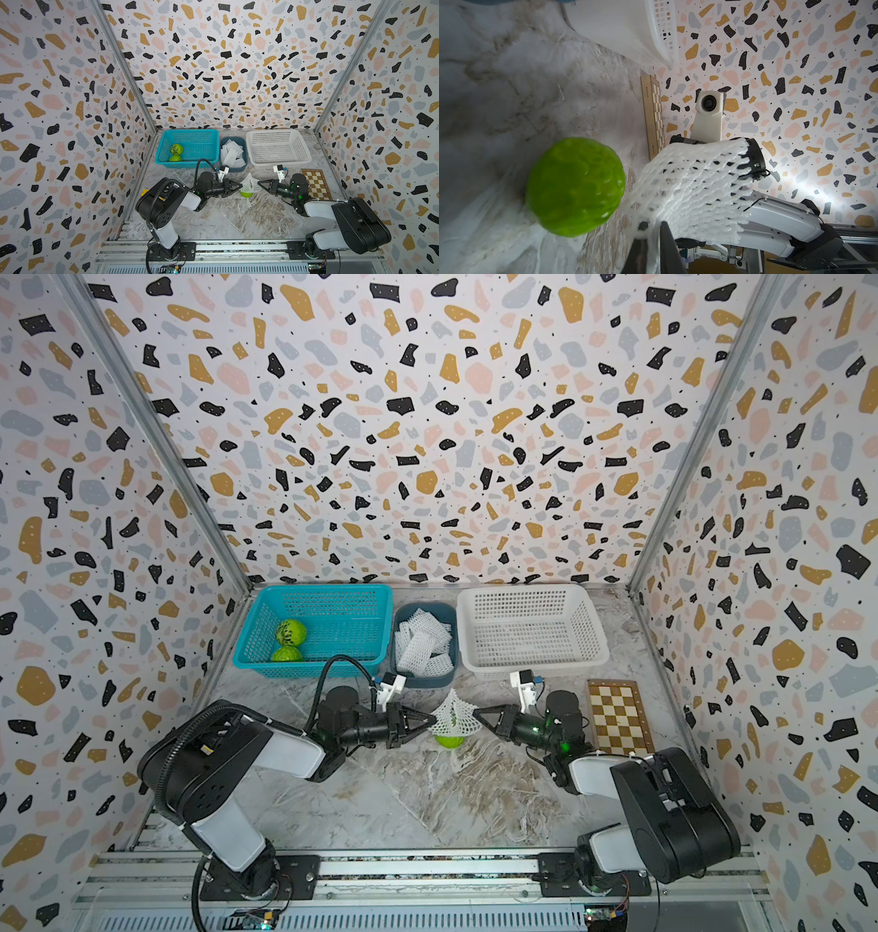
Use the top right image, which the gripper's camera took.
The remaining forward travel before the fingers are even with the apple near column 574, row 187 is 1.7 centimeters.
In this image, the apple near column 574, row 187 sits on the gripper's left.
